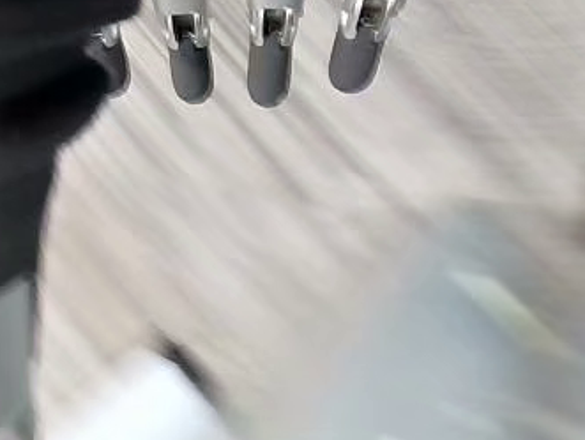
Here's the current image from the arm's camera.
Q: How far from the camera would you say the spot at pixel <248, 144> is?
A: It's roughly 747 mm from the lens.
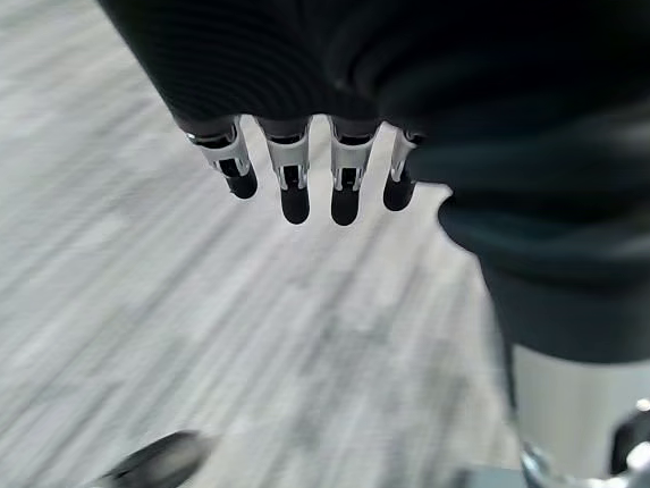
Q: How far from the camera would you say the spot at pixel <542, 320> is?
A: It's roughly 64 mm from the lens.
